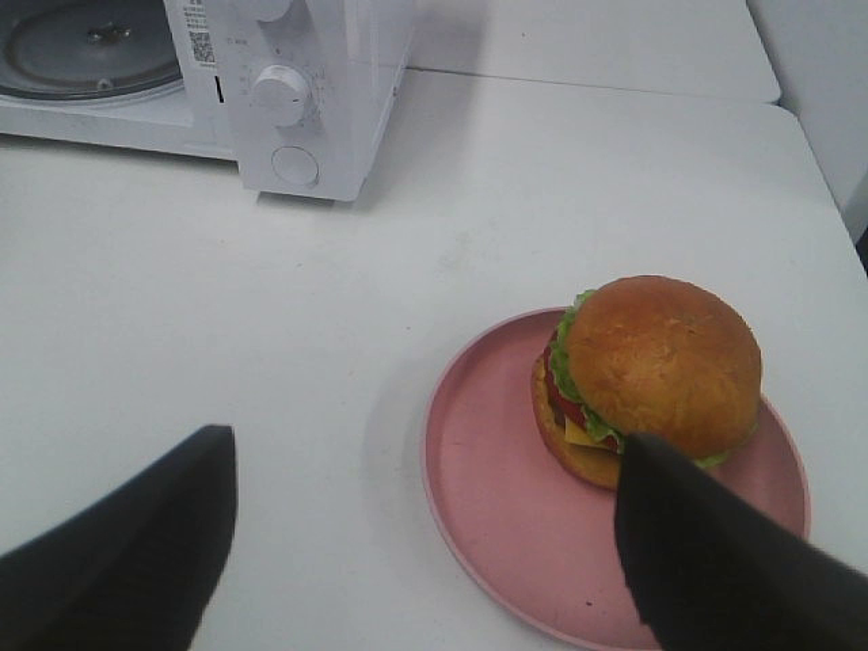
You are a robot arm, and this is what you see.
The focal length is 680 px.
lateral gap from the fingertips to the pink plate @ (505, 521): 4.2 cm right.
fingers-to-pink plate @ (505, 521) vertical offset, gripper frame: 16.7 cm down.
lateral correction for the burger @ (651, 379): Right.
